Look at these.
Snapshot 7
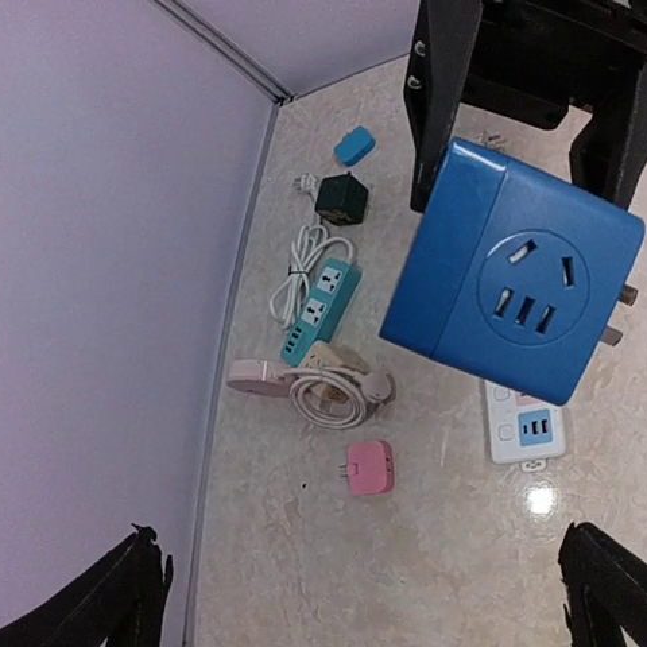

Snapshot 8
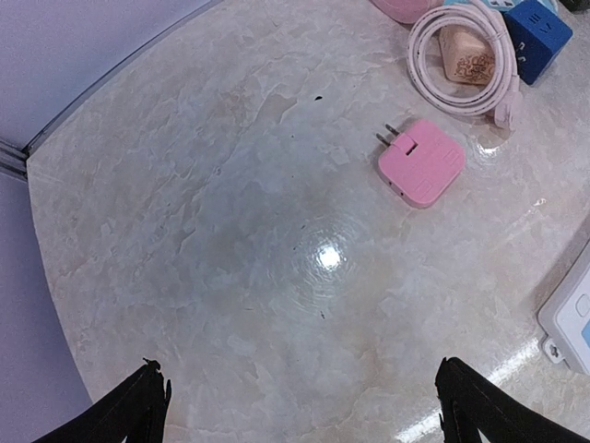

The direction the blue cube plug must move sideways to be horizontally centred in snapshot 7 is left.
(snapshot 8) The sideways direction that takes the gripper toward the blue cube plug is right.
